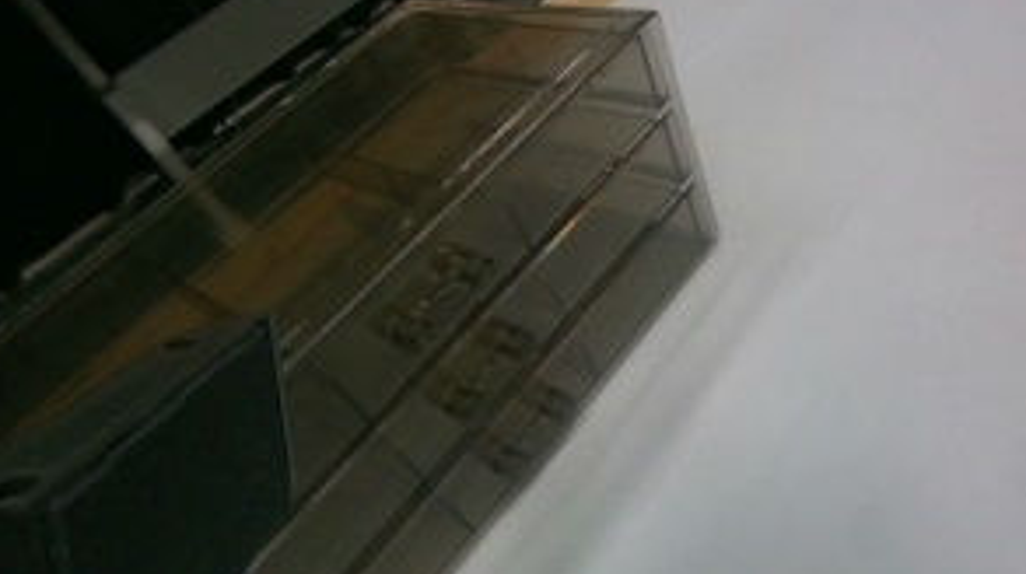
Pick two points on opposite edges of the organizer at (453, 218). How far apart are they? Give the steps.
Real size ~ 16.8 cm
Edge pixels: (222, 153), (529, 475)
Apparent size = sqrt((529 - 222)**2 + (475 - 153)**2) = 445 px
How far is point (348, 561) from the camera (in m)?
0.221
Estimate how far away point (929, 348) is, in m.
0.254
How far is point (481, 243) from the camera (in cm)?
22.4
